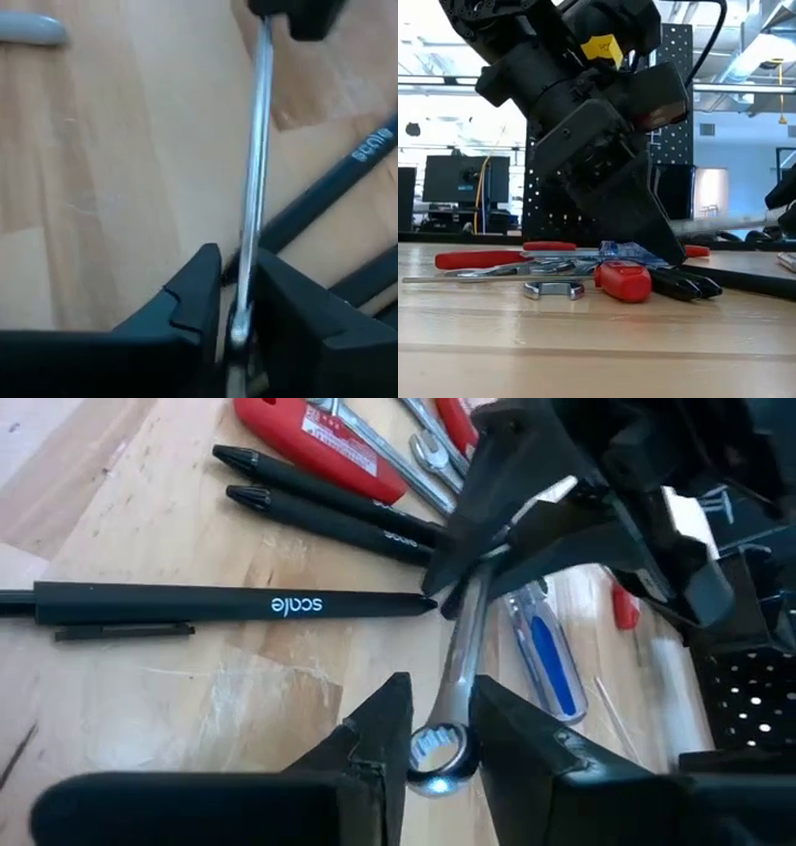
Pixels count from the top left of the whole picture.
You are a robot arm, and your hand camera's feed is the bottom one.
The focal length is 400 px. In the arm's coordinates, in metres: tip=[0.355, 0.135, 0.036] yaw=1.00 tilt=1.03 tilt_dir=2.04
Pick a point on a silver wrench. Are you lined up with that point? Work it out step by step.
Silver wrench: pixel (463, 665)
Going straight down, the gripper lands at: (442, 691)
Error right in the image ≈ 0.012 m
Error up in the image ≈ 0.011 m
Image right, in the arm's axes = (cos(yaw), sin(yaw)) = (cos(1.00), sin(1.00)) = (0.540, 0.841)
Image up, in the arm's axes = (-sin(yaw), cos(yaw)) = (-0.841, 0.540)
Move = error right * image right + error up * image up = 0.012 * (0.540, 0.841) + 0.011 * (-0.841, 0.540) = (-0.003, 0.016) m
New position = tip + move = (0.355, 0.135) + (-0.003, 0.016) = (0.352, 0.151) m
Length of the move = sqrt((-0.003)^2 + 0.016^2) = 0.016 m
Lined up (within 0.02 m)? 0.016 < 0.02, so yes
